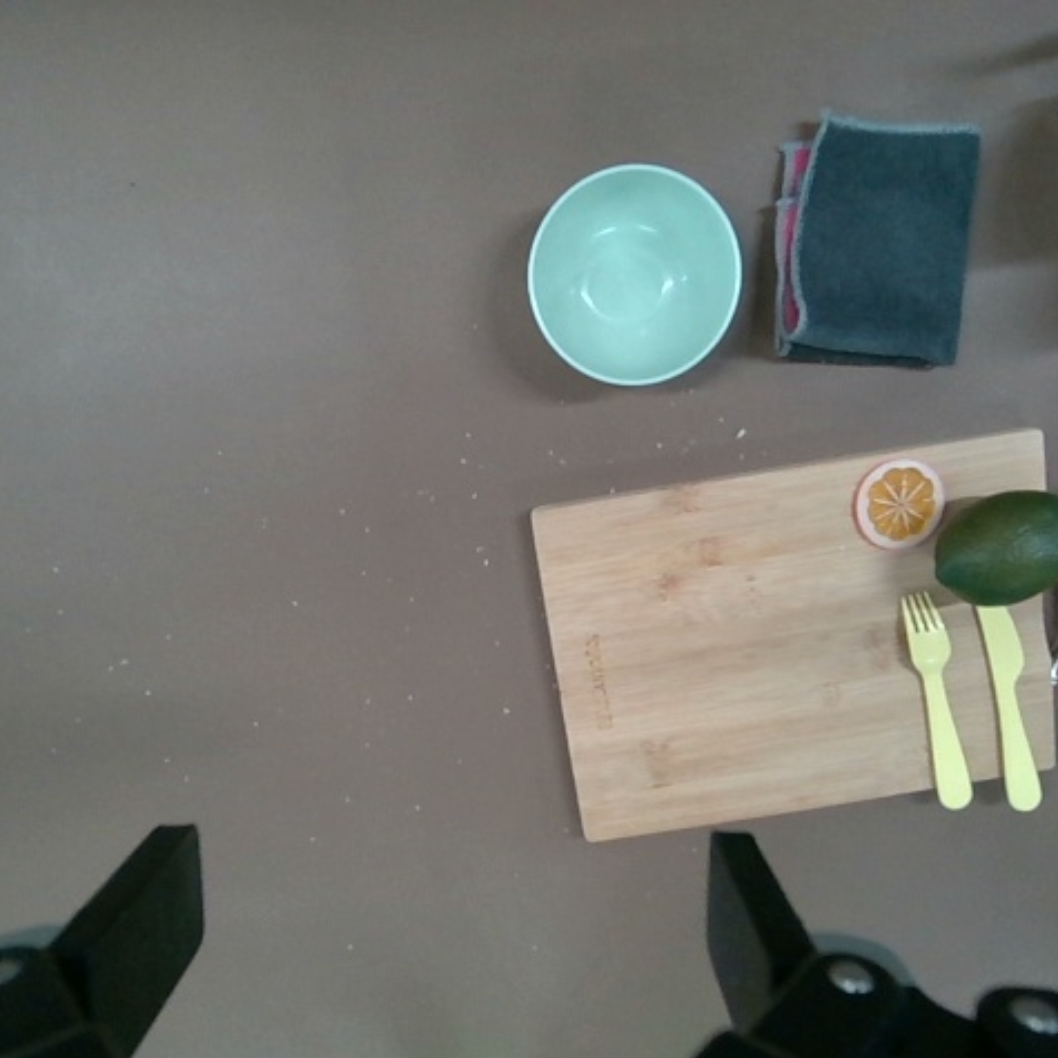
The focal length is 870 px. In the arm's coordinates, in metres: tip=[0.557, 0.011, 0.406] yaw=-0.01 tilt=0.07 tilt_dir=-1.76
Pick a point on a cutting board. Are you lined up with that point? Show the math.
Cutting board: at (740, 684)
Going straight down, the gripper lands at: (504, 516)
Offset right in the picture ≈ 0.156 m
Offset up in the picture ≈ -0.114 m
Picture right, in the arm's axes = (cos(yaw), sin(yaw)) = (cos(-0.01), sin(-0.01)) = (1.000, -0.010)
Picture up, in the arm's axes = (-sin(yaw), cos(yaw)) = (0.010, 1.000)
Move = offset right × picture right + offset up × picture up = 0.156 × (1.000, -0.010) + (-0.114) × (0.010, 1.000) = (0.155, -0.116) m
Goal = tip + move = (0.557, 0.011) + (0.155, -0.116) = (0.712, -0.105) m
Distance to move = √(0.155² + (-0.116)²) = 0.194 m
Lined up (within 0.02 m)? 0.194 ≥ 0.02, so no
